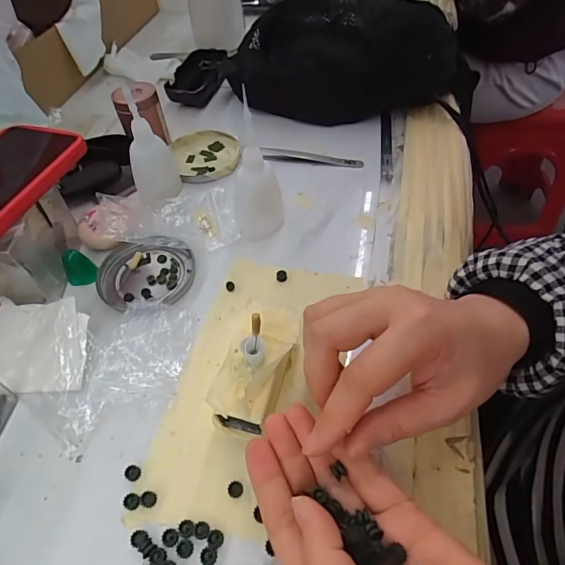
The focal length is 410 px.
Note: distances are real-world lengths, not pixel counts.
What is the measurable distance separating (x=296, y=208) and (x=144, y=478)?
0.840 ft

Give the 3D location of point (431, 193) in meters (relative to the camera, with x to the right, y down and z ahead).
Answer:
(0.138, -0.082, 0.382)

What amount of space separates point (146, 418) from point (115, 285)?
0.405 feet

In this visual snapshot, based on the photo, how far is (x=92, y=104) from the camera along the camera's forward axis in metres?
0.536

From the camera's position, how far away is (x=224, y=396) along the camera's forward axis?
23.9 cm

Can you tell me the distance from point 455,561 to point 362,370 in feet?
0.280

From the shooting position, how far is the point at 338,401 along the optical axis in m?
0.191

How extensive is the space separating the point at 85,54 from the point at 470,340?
0.578 metres

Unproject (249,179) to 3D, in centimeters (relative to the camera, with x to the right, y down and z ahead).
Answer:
(-2.6, -8.1, 32.3)

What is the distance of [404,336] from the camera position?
191 mm

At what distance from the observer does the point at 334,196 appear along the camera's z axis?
397 millimetres

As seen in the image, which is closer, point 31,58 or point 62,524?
point 62,524

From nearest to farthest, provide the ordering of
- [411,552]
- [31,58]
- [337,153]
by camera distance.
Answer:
1. [411,552]
2. [337,153]
3. [31,58]

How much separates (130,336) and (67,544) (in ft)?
0.414

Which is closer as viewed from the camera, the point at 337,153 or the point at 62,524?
the point at 62,524

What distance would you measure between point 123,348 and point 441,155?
0.352 metres

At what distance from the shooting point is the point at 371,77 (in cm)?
44.7

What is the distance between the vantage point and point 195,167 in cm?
44.0

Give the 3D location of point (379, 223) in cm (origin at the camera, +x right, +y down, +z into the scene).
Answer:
(8.8, -5.3, 37.2)

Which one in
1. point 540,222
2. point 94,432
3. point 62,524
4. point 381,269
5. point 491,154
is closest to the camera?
point 62,524

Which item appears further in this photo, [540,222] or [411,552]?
[540,222]

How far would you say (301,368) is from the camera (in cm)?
28.5

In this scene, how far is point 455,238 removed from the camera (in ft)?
1.159
